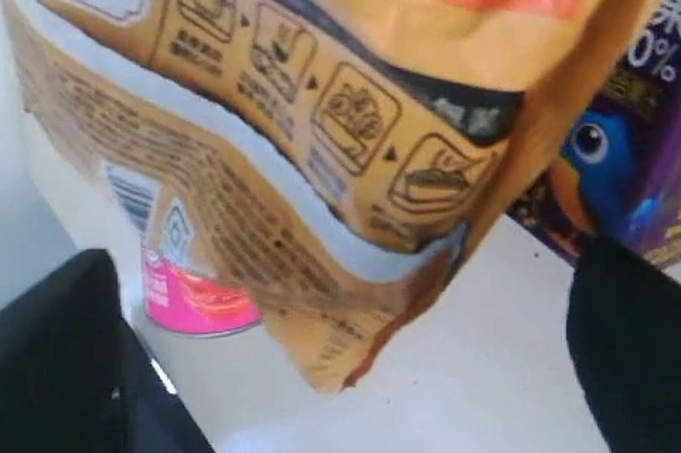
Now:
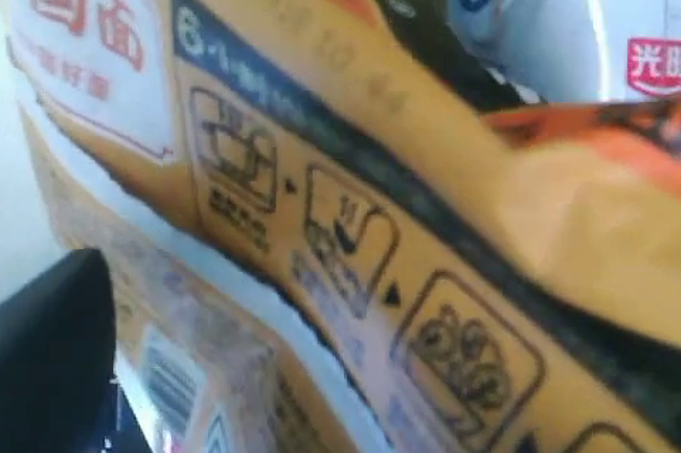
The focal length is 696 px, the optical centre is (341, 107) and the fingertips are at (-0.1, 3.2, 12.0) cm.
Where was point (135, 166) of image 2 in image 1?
[102, 26]
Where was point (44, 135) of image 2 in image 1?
[22, 8]
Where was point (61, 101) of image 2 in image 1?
out of view
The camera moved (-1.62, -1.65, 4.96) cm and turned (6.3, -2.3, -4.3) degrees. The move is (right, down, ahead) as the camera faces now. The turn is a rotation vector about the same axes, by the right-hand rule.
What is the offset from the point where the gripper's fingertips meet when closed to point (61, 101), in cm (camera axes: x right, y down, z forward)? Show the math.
In image 1: out of view, so can't triangulate
Estimated depth ≈ 11.1 cm
Right of the camera = (x - centre x) * depth / focal length = (61 - 341) * 11.1 / 696 = -4.5 cm
Down from the camera = (y - centre y) * depth / focal length = (101 - 107) * 11.1 / 696 = -0.1 cm
From the fingertips = (right, down, depth) - fingertips = (-4.5, -0.1, 11.1) - (-0.1, 3.2, 12.0) = (-4.4, -3.3, -0.9) cm
Between the fingers? no
